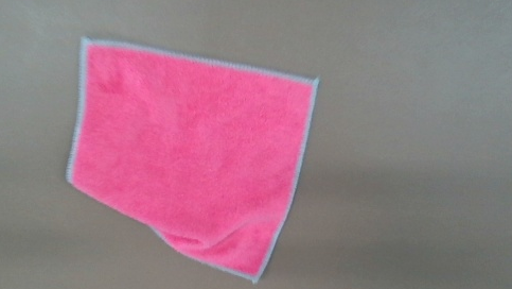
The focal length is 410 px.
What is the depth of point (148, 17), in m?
0.40
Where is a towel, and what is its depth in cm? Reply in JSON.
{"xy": [189, 143], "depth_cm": 43.6}
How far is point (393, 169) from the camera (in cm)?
44.2
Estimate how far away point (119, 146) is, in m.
0.44
